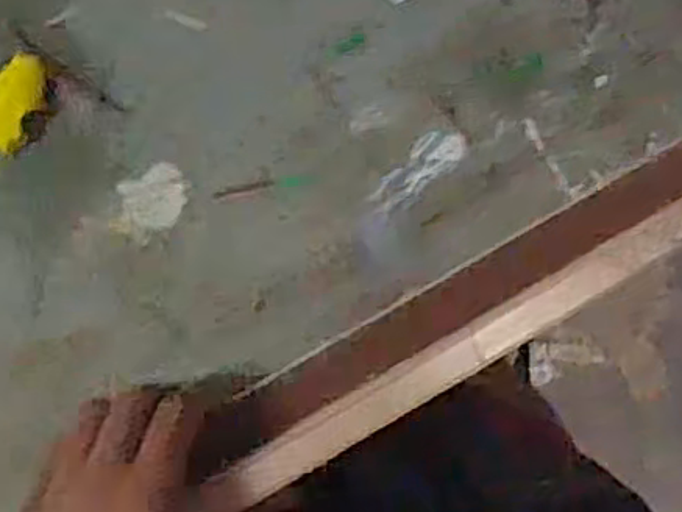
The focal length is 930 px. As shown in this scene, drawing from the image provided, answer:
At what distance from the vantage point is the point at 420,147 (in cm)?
50.4

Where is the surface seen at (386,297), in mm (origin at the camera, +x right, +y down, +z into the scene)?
(24, 21, 496)

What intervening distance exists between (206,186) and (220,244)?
1.25 inches

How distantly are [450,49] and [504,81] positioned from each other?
0.116ft

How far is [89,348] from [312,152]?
155 millimetres

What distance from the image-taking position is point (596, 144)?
50.5 cm

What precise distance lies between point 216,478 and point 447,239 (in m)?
0.172

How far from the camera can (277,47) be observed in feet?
1.627

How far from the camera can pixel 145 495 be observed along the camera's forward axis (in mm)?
405

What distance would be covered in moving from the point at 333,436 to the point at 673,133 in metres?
0.251

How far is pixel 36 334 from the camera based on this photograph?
48.4 cm

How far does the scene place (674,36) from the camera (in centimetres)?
51.9

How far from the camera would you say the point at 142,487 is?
1.333ft

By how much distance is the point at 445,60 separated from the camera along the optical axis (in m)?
0.504

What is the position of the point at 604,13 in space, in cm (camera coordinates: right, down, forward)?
(14.9, -13.7, 51.2)

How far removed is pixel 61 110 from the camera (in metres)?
0.488

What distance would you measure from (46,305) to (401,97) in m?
0.218

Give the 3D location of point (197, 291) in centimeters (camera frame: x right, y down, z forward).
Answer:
(-7.6, 1.8, 49.4)
